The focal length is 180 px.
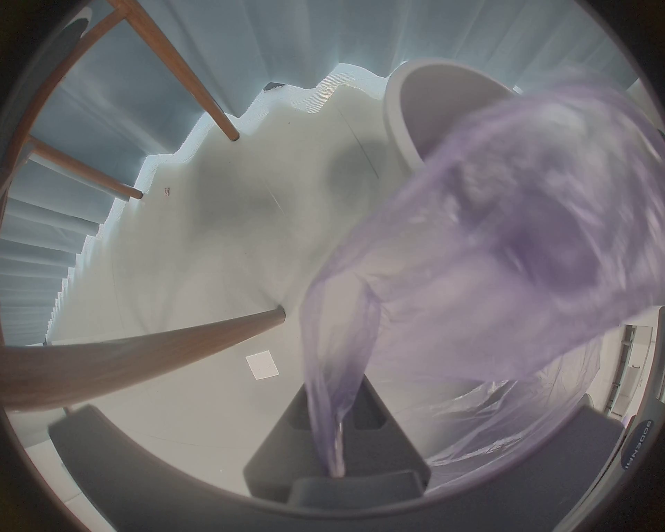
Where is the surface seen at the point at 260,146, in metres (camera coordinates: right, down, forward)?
(-0.178, -0.295, 0.375)

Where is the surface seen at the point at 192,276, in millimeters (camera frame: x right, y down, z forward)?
(-322, 24, 347)

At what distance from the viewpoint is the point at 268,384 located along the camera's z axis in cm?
32.5

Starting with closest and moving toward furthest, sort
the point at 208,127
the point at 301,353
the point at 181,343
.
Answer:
the point at 181,343
the point at 301,353
the point at 208,127

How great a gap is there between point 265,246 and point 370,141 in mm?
337

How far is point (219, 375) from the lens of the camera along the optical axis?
331mm

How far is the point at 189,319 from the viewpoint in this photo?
339 mm

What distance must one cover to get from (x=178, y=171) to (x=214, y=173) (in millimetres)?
156

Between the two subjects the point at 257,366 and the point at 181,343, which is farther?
the point at 257,366

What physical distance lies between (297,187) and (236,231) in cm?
16.1

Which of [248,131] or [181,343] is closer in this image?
[181,343]

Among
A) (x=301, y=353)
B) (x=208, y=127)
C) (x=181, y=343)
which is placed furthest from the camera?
(x=208, y=127)

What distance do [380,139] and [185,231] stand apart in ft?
1.711

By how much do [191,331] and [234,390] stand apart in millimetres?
325

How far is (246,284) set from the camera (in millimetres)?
339

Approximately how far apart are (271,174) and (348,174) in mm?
172

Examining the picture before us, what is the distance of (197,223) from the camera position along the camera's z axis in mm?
361

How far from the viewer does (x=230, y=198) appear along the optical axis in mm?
363

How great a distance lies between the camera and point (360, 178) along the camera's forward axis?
0.351 metres

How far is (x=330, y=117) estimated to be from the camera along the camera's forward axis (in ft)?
1.232

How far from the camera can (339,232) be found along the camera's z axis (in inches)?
13.41

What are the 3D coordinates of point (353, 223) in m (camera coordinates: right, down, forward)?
(0.041, -0.081, 0.341)
